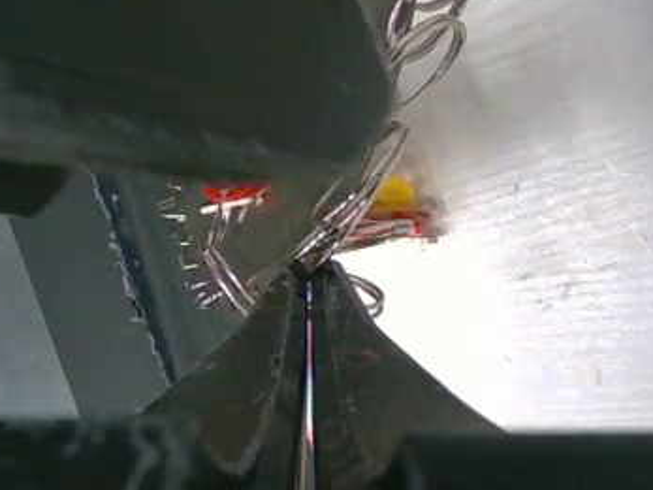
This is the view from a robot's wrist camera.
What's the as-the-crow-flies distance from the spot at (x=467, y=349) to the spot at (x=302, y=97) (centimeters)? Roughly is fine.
Approx. 19 centimeters

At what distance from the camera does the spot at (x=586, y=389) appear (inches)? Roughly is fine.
Approx. 9 inches

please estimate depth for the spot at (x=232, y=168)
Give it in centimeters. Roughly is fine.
Approx. 7 centimeters

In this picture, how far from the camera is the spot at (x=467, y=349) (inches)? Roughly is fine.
Approx. 10 inches

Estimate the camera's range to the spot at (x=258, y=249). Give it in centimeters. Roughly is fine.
Approx. 16 centimeters

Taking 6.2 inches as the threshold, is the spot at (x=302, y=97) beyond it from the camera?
No

